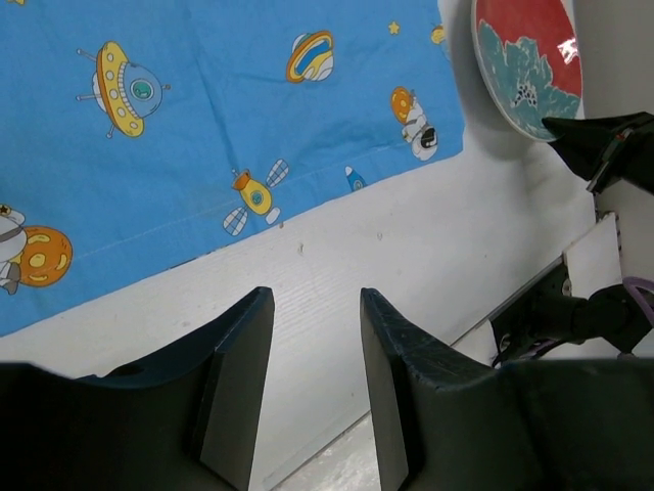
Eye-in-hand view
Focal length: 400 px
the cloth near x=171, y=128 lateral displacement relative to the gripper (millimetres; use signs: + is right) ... -101
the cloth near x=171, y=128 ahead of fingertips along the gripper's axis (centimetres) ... 15
